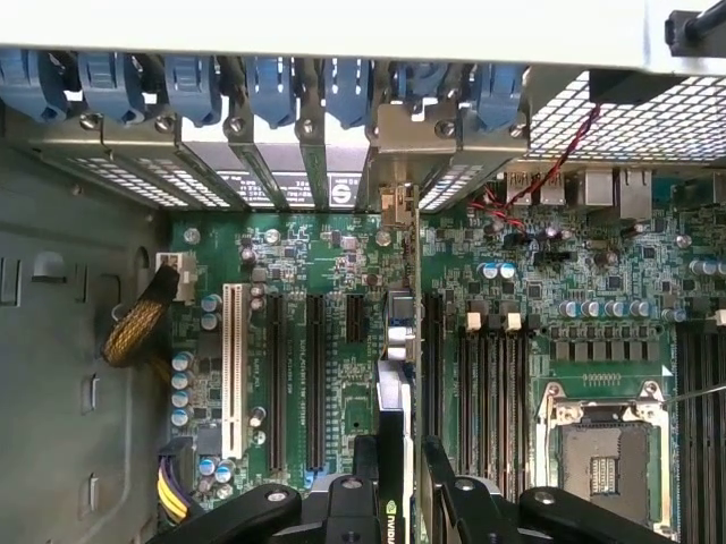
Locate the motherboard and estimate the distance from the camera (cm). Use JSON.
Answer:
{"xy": [567, 285], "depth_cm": 24.5}

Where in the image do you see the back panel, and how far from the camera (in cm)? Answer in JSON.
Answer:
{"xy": [262, 183], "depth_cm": 17.8}

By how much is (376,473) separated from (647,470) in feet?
0.673

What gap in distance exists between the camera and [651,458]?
244 millimetres

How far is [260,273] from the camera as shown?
234mm

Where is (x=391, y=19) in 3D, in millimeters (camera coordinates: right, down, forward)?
(6, -51, 88)

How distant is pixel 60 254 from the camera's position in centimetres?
15.2

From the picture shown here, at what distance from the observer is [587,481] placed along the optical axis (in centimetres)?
24.0

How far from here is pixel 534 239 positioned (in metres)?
0.242

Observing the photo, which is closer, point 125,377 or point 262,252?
point 125,377

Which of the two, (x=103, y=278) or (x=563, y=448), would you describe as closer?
(x=103, y=278)

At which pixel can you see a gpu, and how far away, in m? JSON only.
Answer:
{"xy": [391, 508], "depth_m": 0.133}

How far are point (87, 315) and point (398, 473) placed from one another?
5.08 inches

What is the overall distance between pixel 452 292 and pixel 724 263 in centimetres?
15.6

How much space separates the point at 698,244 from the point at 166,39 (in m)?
0.284

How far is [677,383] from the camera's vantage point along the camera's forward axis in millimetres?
247

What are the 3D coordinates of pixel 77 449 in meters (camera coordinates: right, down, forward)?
(-0.105, 0.063, 0.162)

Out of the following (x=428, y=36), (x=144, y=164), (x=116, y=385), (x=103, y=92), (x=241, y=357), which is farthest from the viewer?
(x=241, y=357)

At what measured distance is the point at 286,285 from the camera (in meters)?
0.236

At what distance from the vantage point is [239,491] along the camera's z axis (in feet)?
0.751
